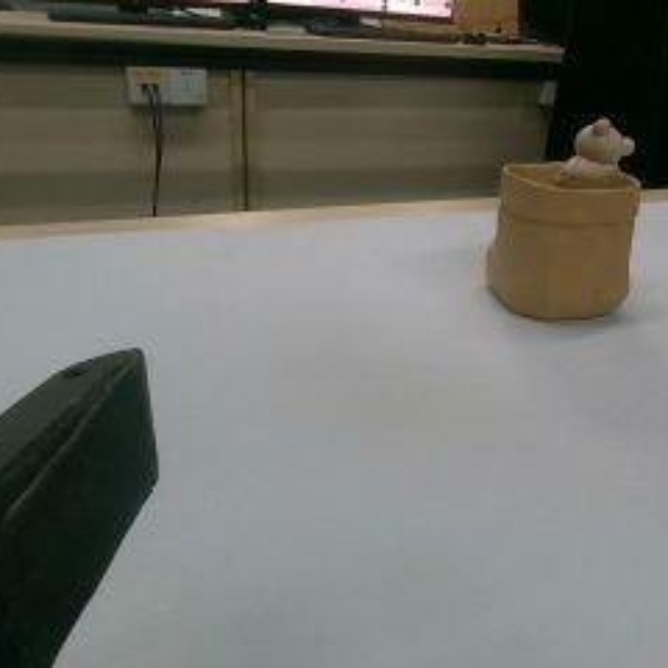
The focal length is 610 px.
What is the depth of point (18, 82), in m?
1.256
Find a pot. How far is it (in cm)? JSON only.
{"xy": [563, 240], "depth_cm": 33.1}
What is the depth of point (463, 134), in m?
1.736
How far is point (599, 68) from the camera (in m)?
1.430
